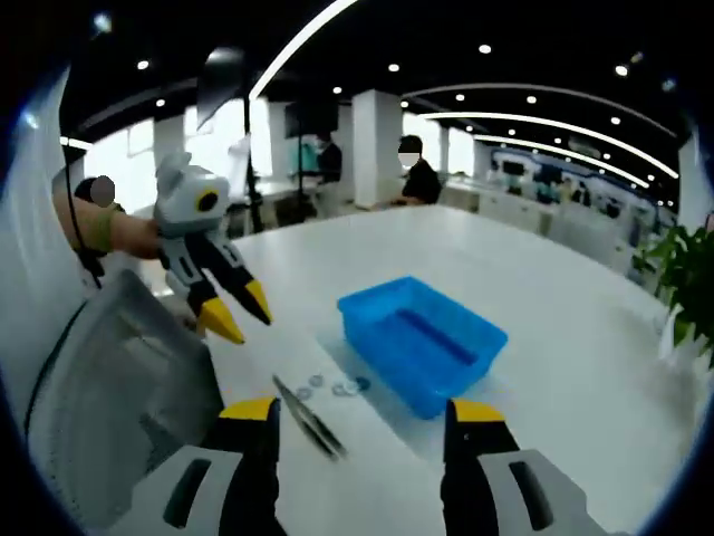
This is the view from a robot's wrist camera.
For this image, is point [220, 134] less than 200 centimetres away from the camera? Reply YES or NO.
NO.
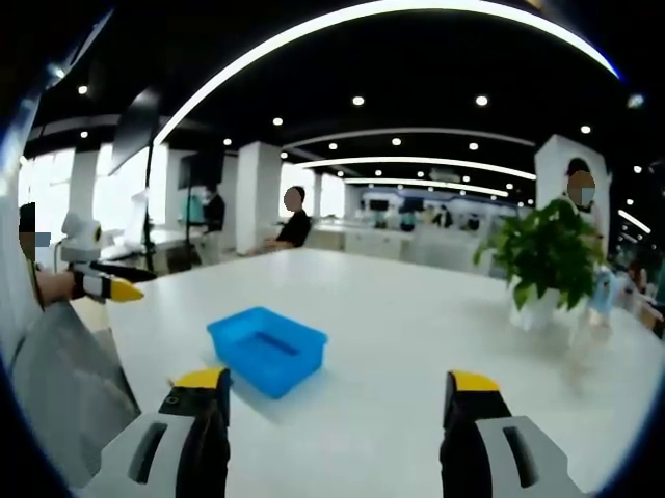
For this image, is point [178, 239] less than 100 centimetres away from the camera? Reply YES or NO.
NO.
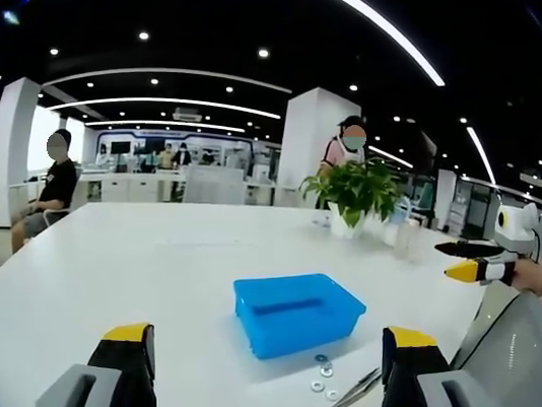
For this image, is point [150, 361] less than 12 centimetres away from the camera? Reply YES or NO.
YES.
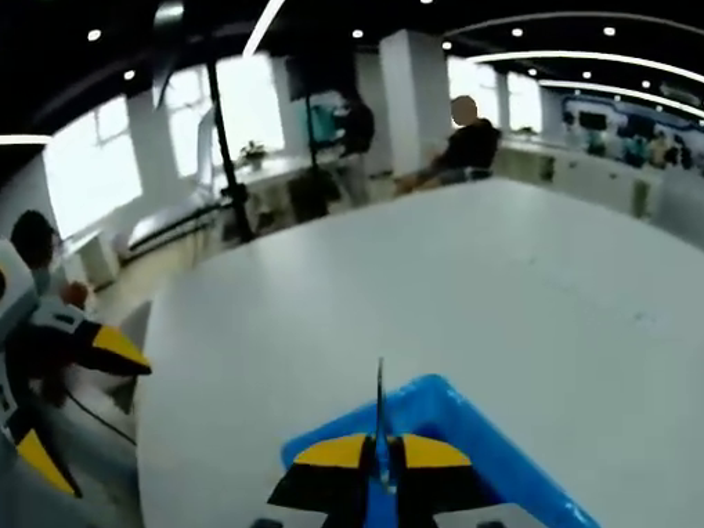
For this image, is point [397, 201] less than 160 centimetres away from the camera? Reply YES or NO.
YES.
